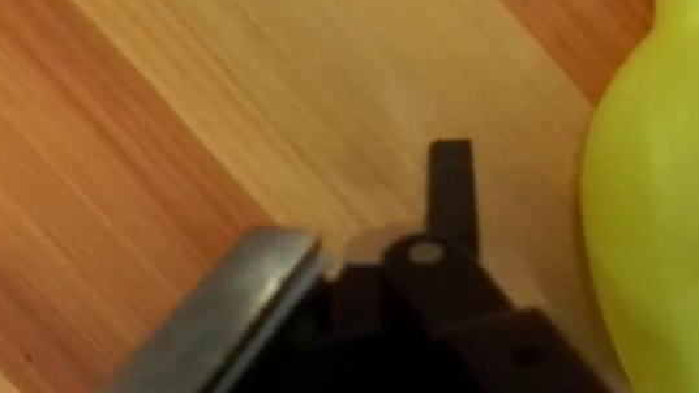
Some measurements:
The depth at the spot at pixel (138,227) is 20 centimeters.
The camera sees the spot at pixel (579,304) at a depth of 19 centimeters.
From the spot at pixel (579,304) to the spot at pixel (428,67) it is 6 centimeters.
Straight-line distance, the spot at pixel (391,210) to the spot at pixel (178,161): 4 centimeters.
